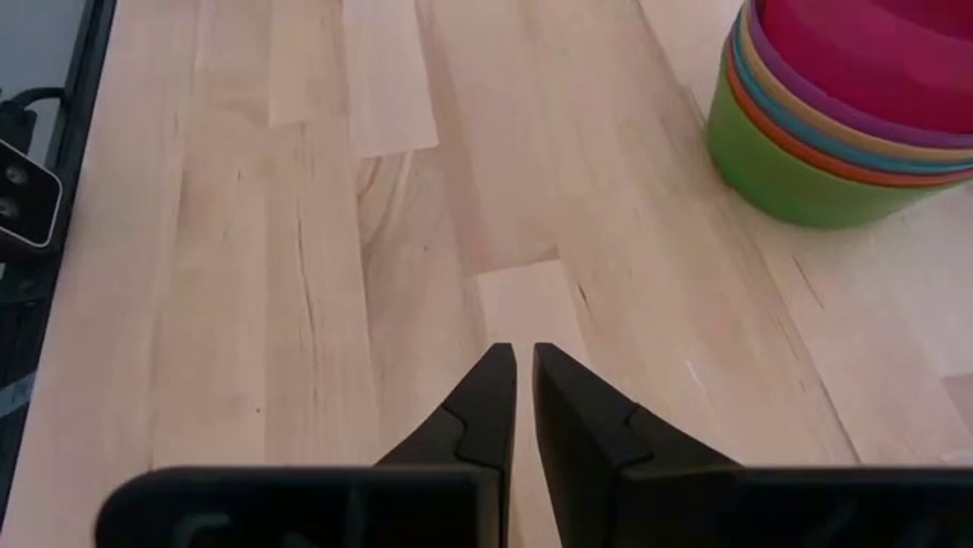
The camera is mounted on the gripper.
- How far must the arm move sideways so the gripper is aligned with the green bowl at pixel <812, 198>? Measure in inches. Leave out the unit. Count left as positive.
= -5.0
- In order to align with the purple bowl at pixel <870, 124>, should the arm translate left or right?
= right
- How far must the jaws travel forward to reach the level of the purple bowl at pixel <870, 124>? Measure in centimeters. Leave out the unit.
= 8.5
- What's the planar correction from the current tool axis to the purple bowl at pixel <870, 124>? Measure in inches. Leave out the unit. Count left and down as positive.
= -5.0, -1.8
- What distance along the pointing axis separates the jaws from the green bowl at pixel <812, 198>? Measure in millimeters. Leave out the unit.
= 108
